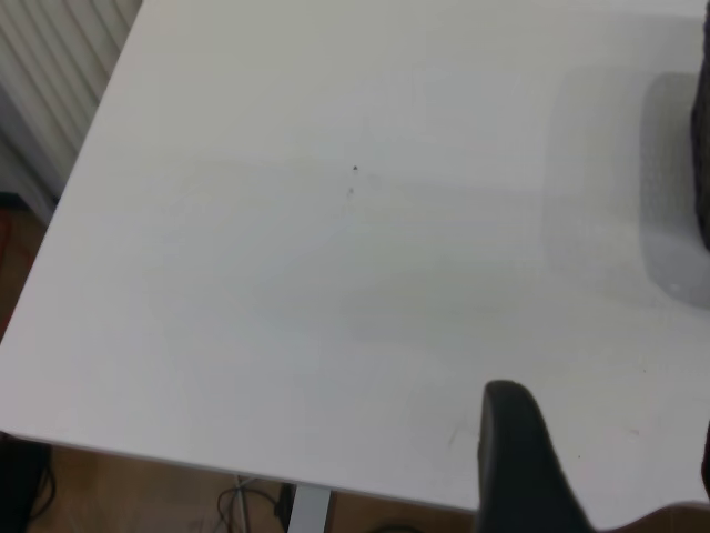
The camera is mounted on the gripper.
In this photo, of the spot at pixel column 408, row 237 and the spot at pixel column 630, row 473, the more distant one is the spot at pixel column 408, row 237.
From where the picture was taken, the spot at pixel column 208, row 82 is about 559 millimeters away.
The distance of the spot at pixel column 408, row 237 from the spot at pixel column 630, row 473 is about 208 millimeters.
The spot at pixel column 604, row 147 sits 514 millimeters from the camera.
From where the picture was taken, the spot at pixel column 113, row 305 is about 475 millimeters away.
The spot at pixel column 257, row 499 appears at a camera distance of 1108 millimeters.
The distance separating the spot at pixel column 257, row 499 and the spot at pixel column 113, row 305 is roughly 720 millimeters.
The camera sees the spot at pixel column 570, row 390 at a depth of 433 millimeters.
